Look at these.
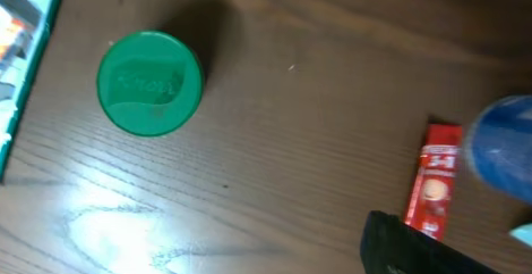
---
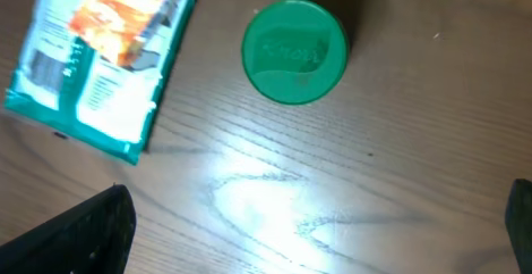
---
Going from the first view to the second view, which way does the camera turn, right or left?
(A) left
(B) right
A
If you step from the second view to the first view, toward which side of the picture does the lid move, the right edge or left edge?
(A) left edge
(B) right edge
A
